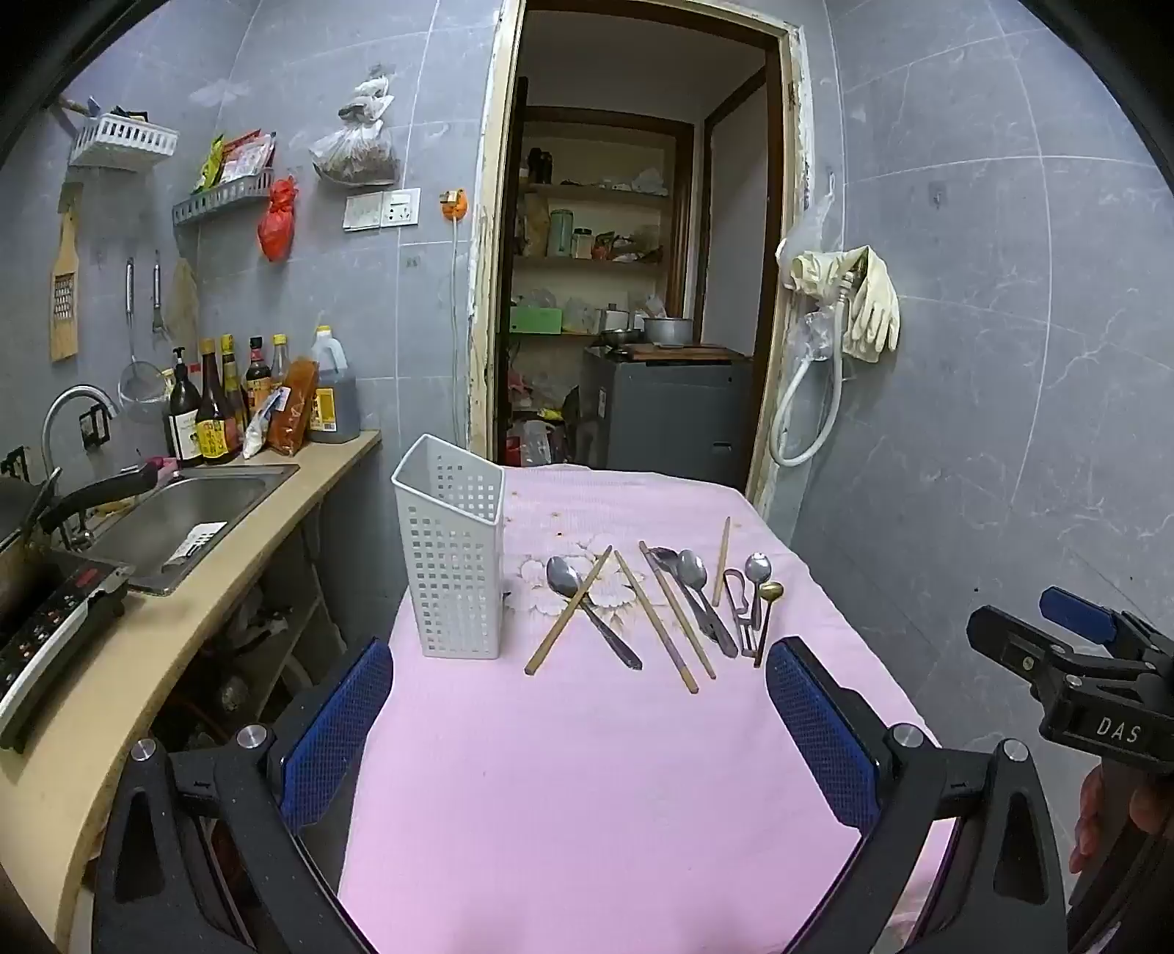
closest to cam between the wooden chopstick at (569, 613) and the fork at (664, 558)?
The wooden chopstick is closer.
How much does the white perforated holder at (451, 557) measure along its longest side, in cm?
I'd guess 19.5 centimeters.
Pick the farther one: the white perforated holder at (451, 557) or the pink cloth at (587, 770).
The white perforated holder is further.
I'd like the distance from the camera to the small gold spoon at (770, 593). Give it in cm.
It's about 48.6 centimeters away.
